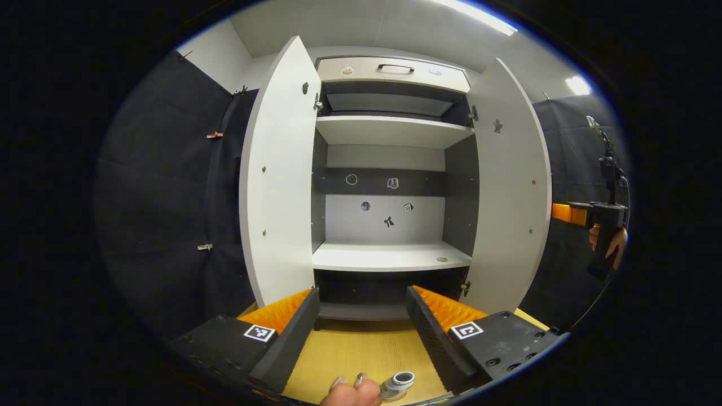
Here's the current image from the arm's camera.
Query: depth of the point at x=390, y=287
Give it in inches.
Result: Estimated at 25.6 inches.
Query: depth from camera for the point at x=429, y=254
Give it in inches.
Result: That's 21.6 inches.
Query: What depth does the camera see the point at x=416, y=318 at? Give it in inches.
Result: Somewhere near 4.0 inches.
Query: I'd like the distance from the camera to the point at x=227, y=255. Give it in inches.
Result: Close to 33.0 inches.
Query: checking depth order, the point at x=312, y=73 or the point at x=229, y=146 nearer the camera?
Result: Going with the point at x=312, y=73.
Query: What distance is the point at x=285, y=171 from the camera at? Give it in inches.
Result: I'd estimate 11.8 inches.
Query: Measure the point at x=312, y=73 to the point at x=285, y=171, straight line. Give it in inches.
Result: Approximately 13.0 inches.
